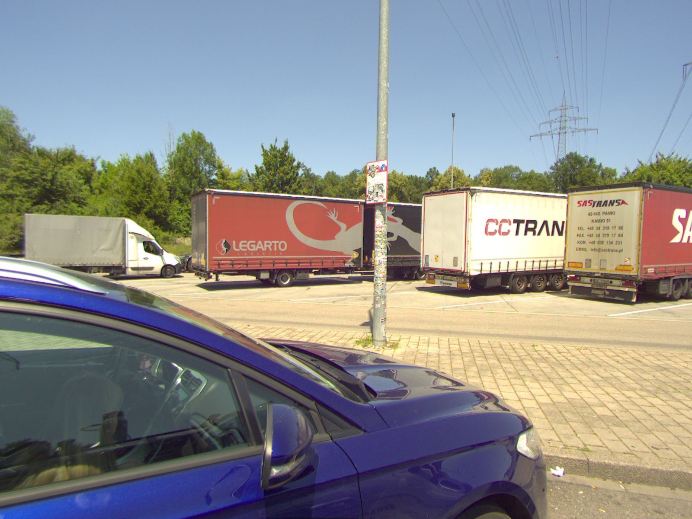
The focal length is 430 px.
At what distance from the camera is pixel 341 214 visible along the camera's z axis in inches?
810

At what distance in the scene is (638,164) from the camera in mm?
40269

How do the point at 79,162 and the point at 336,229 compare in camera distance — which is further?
the point at 79,162

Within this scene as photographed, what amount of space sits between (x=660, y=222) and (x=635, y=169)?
28.9m

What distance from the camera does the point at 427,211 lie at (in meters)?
17.7

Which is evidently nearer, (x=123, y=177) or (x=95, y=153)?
(x=123, y=177)

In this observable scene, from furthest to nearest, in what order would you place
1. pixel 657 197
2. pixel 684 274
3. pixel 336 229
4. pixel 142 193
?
pixel 142 193 > pixel 336 229 > pixel 657 197 > pixel 684 274

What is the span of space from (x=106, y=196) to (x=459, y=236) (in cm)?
3455

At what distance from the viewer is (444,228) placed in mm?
16986

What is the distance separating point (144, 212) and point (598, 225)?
33.7m

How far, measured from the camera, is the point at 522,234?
1792cm

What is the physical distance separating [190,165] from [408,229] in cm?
2601

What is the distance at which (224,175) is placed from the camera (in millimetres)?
41727

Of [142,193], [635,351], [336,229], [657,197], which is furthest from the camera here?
[142,193]

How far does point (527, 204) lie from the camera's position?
17.9 metres

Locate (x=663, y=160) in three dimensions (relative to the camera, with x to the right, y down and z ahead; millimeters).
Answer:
(29191, -8789, 40951)

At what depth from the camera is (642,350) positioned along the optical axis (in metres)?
6.57

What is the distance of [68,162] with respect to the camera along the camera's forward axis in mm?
41976

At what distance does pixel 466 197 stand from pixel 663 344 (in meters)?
9.14

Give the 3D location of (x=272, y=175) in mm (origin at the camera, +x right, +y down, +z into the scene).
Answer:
(-7566, -8272, 43418)

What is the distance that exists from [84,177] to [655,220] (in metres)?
47.6

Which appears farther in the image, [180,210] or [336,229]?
[180,210]

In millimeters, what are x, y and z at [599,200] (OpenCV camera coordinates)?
(9044, -2020, 15760)
